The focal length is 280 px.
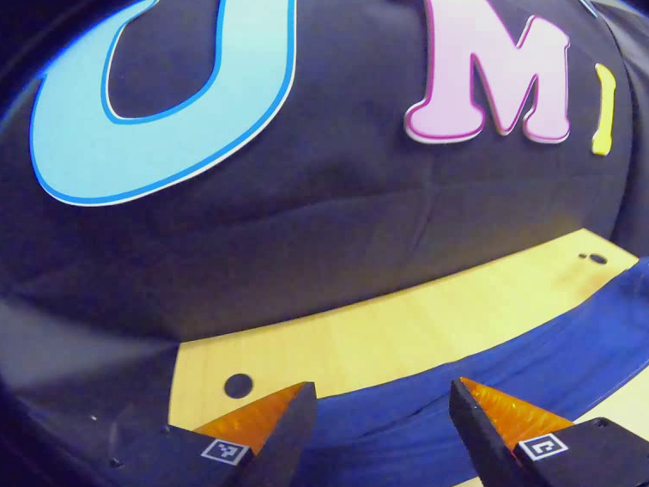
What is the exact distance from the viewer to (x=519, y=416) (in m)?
0.068

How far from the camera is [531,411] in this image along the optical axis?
69mm

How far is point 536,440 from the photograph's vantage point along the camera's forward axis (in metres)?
0.046

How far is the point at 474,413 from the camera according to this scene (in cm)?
8.1

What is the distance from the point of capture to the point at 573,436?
38mm

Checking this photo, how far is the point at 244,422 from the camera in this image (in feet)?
0.294

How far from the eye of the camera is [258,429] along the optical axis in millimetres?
84

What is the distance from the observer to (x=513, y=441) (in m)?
0.053

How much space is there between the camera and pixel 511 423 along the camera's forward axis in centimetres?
6.6
